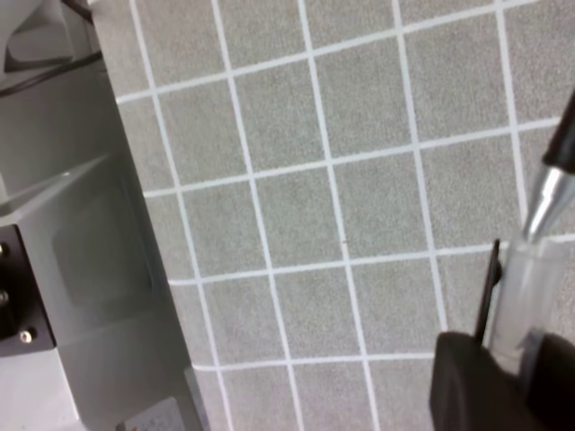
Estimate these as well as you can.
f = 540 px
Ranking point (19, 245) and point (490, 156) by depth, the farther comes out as point (19, 245).
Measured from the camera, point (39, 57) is 45.0 cm away.
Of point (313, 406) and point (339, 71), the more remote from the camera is point (313, 406).
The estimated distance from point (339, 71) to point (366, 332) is 12.3 cm.
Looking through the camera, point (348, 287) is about 26.2 cm away.
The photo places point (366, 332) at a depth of 26.4 cm.
